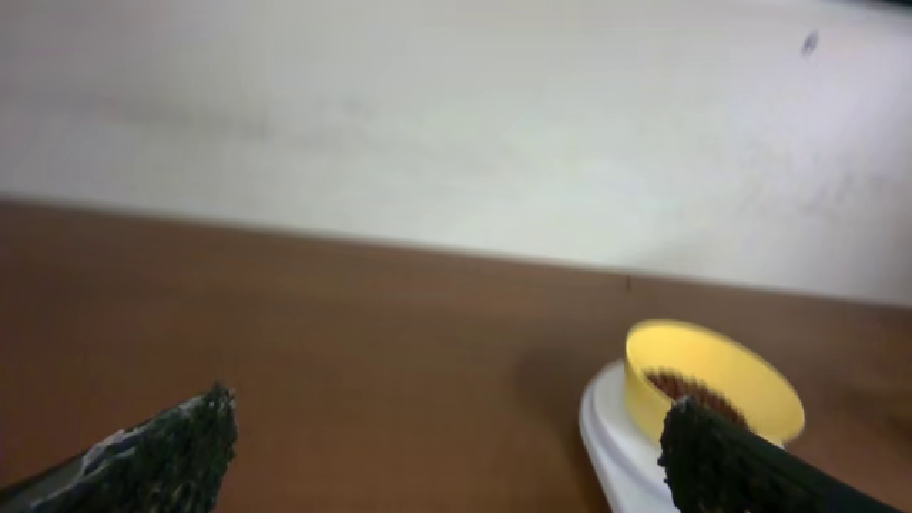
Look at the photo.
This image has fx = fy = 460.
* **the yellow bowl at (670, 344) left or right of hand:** Right.
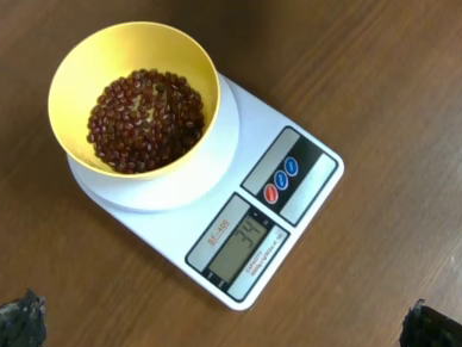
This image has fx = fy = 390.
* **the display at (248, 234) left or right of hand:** Right.
